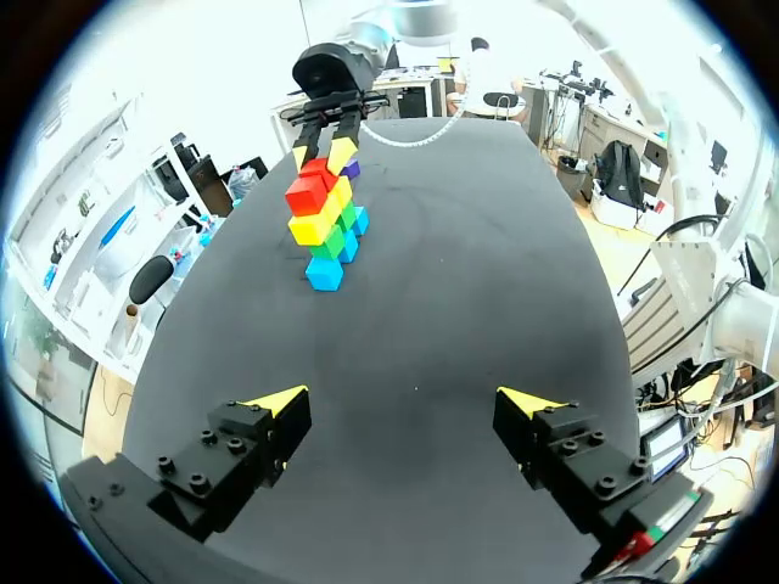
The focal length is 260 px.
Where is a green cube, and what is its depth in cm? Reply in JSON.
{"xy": [331, 248], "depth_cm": 26.8}
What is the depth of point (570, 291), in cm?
25.4
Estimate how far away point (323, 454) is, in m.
0.188
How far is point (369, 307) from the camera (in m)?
0.275
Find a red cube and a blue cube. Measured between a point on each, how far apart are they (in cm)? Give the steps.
Red cube: at (307, 195), depth ≈ 21.8 cm
Blue cube: at (323, 273), depth ≈ 27.0 cm
Offset across the image ≈ 7.0 cm
Depth offset = 27.0 − 21.8 = 5.2 cm
Total distance = √(offset across the image² + depth offset²) = √(7.0² + 5.2²) = 8.7 cm
